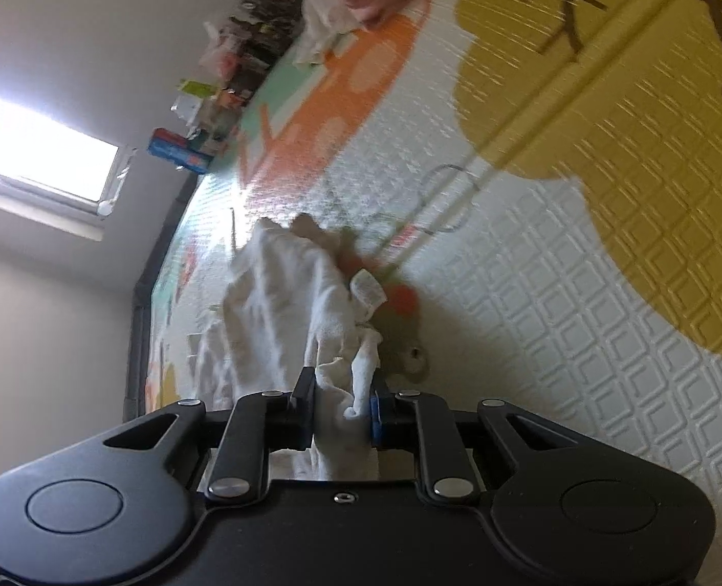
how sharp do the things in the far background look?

blurry and lacking detail

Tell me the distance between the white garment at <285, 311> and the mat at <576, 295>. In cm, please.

Just about 15.2 cm.

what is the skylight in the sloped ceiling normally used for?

it's used to let daylight into the room.

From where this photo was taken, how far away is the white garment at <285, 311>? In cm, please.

I'd say 21.3 cm.

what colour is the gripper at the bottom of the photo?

the gripper is black.

